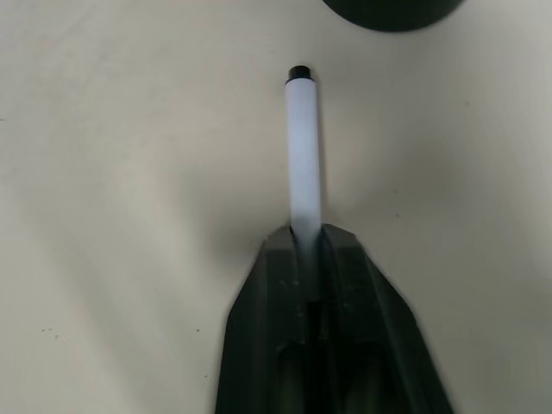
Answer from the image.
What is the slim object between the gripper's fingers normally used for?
Writing or drawing
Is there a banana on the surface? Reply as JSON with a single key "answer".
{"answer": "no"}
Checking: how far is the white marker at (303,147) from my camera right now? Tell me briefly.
I'd estimate 102 mm.
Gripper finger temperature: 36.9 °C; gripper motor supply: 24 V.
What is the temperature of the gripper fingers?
The gripper fingers are at 36.9 °C.
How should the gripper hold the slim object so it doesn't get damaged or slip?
Grip it gently but firmly
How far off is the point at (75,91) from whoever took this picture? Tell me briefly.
Its depth is about 113 mm.
